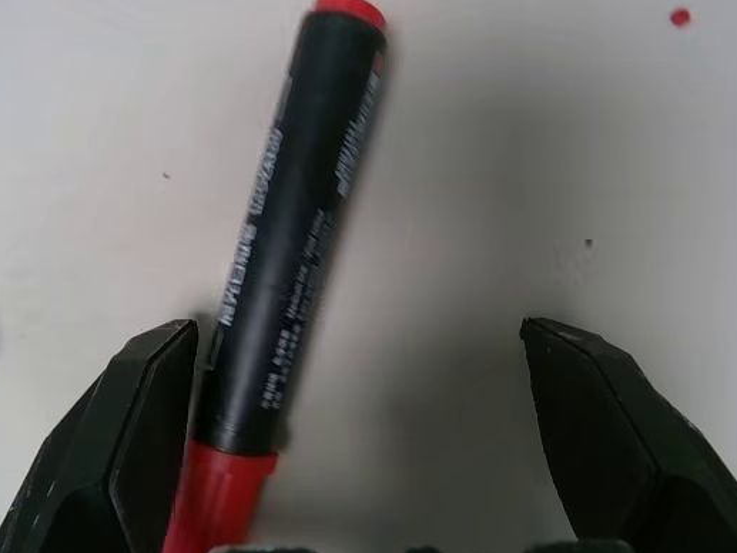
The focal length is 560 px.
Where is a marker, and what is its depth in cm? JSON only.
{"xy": [322, 114], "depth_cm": 11.4}
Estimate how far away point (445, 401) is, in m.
0.13
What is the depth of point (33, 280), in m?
0.13
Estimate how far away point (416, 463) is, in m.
0.13
